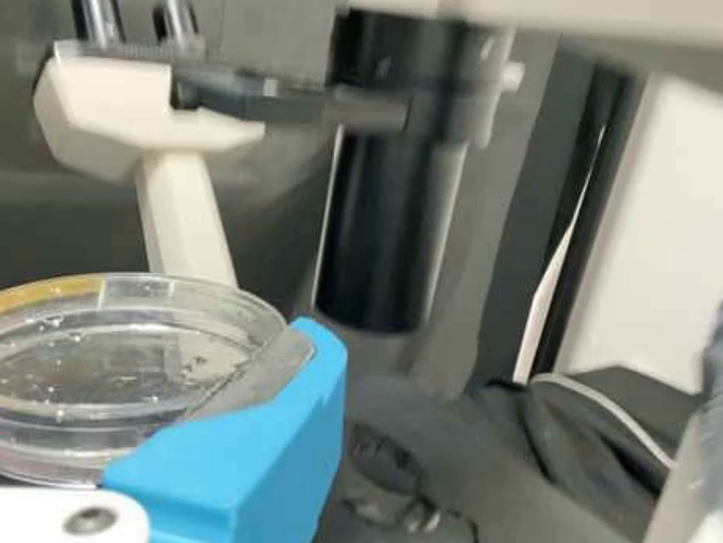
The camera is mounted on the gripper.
| depth to the spot at 419,400 | 377 mm |
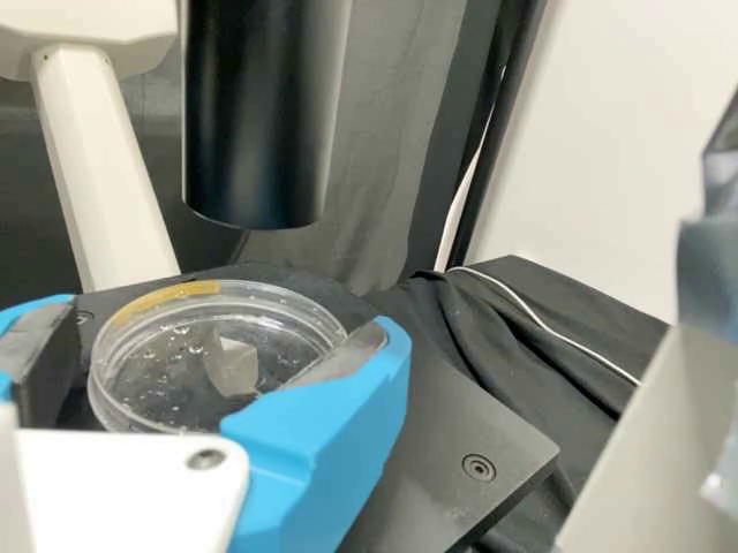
| depth to the spot at 100,126 | 270 mm |
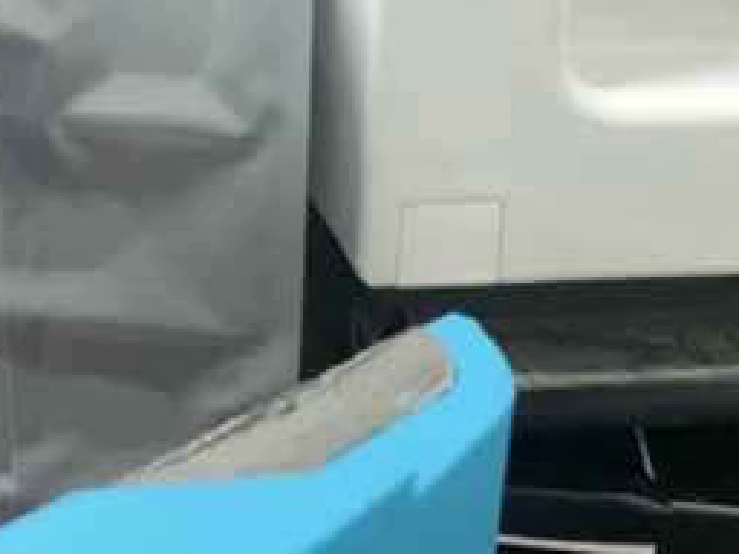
| depth to the spot at 480,93 | 224 mm |
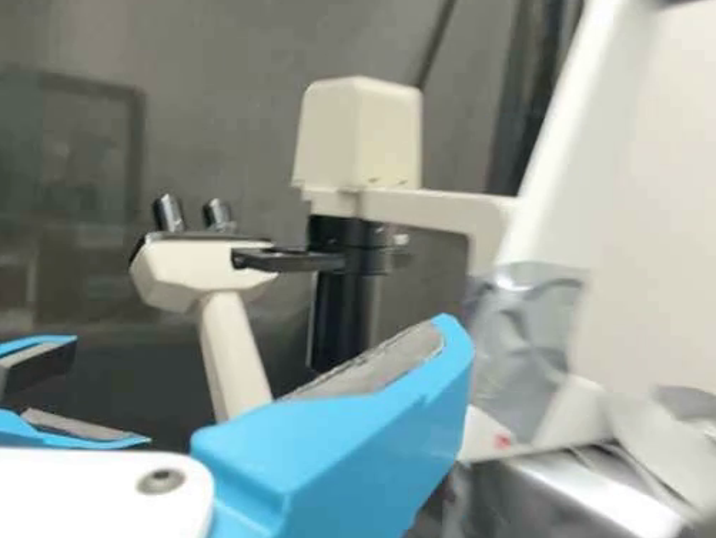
| depth to the spot at 328,244 | 419 mm |
